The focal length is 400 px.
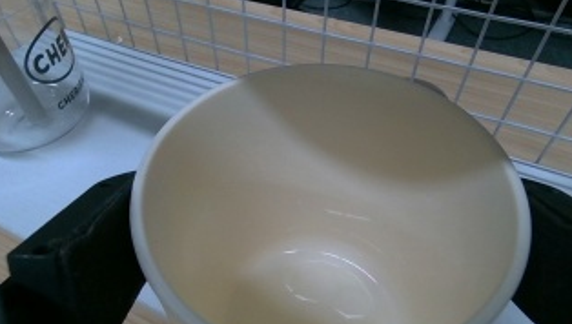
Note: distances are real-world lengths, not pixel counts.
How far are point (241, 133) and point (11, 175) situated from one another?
0.166 m

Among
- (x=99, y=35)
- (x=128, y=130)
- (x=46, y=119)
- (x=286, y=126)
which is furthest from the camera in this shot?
(x=99, y=35)

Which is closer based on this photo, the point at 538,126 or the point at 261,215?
the point at 261,215

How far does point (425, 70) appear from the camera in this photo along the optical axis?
11.54 inches

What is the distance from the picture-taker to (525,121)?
25.2 centimetres

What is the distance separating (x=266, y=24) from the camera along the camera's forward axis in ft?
1.116

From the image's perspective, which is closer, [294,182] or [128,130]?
[294,182]

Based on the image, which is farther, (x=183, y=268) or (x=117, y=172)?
(x=117, y=172)

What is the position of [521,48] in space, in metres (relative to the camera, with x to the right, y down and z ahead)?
(0.831, -0.400, 1.403)

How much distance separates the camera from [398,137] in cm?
10.8

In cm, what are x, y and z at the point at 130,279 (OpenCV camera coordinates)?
(-3.3, 2.5, 8.2)

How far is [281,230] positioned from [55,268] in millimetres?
88

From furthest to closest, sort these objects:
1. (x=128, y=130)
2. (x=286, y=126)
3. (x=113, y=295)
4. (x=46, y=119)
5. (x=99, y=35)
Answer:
1. (x=99, y=35)
2. (x=128, y=130)
3. (x=46, y=119)
4. (x=286, y=126)
5. (x=113, y=295)

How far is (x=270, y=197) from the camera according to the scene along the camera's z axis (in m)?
0.131

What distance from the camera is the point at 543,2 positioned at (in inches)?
61.22

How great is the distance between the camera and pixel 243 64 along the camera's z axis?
0.965ft

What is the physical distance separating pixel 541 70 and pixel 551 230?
268mm

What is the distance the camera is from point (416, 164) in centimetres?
10.8

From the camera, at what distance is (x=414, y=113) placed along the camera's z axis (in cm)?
10.1

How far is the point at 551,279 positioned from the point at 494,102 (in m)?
0.217

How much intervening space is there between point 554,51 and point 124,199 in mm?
1623

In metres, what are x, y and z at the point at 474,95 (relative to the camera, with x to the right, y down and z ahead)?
(0.128, -0.045, 0.271)

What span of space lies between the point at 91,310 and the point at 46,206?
15.2 cm
